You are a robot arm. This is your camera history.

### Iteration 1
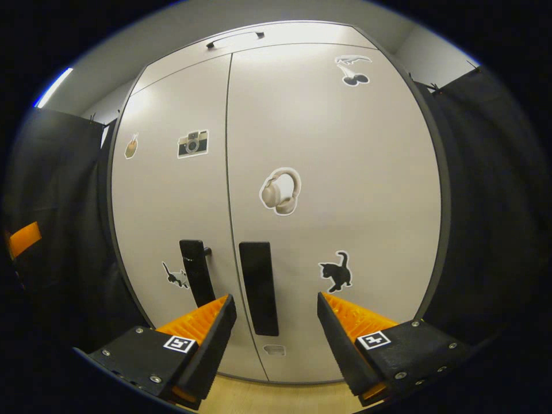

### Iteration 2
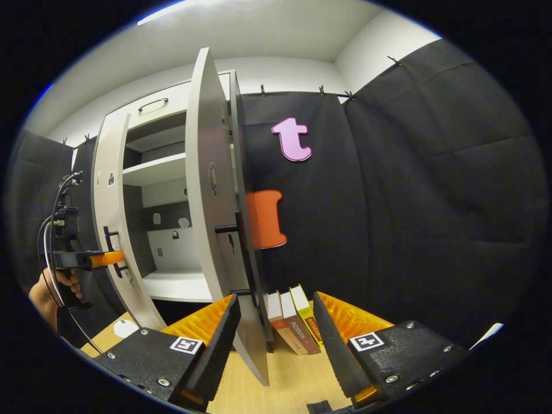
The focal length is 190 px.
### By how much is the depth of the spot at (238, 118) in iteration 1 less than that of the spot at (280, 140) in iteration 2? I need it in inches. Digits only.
7.7

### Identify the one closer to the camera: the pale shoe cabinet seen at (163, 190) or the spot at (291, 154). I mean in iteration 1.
spot at (291, 154)

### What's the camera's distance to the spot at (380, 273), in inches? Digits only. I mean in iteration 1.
7.5

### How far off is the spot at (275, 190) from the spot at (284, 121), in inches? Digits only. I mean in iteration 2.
7.7

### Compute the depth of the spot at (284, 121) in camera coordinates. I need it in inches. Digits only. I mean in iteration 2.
15.7

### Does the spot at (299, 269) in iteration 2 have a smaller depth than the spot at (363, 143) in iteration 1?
nope

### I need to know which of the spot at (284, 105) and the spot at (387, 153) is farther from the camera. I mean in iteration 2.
spot at (284, 105)

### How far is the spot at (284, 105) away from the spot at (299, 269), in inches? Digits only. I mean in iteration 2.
18.2

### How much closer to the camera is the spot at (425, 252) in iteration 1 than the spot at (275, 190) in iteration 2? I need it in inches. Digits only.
8.8

